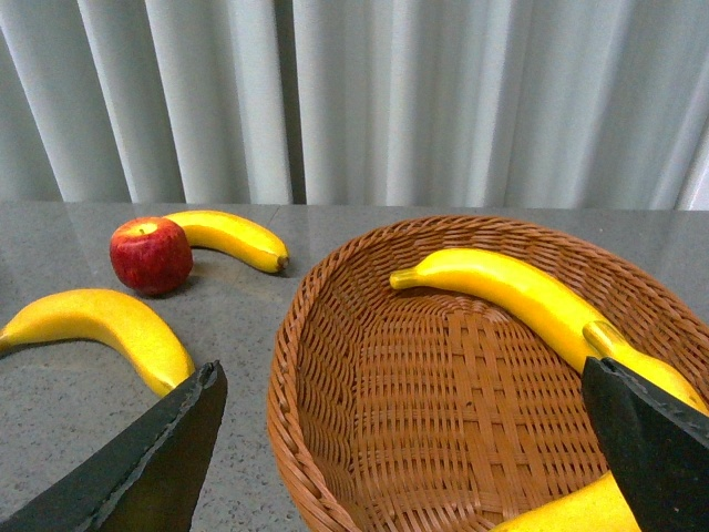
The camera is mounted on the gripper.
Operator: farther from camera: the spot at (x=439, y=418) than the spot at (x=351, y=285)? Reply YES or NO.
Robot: NO
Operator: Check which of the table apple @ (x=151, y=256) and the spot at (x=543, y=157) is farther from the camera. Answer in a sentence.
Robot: Of the table apple @ (x=151, y=256) and the spot at (x=543, y=157), the one farther from the camera is the spot at (x=543, y=157).
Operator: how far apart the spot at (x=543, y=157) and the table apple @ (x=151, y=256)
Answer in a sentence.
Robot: The real-world distance between the spot at (x=543, y=157) and the table apple @ (x=151, y=256) is approximately 504 millimeters.
